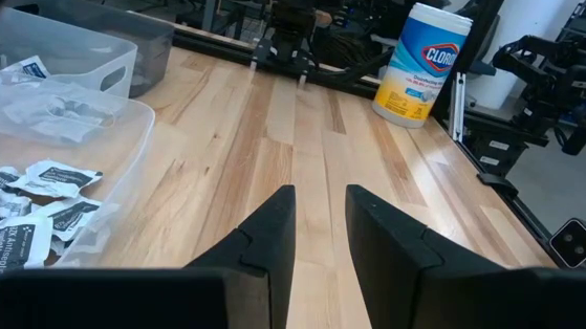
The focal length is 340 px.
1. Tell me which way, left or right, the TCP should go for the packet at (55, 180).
Left!
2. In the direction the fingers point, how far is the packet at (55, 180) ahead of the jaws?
15.7cm.
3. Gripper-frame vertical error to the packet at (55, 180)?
7.0cm down.
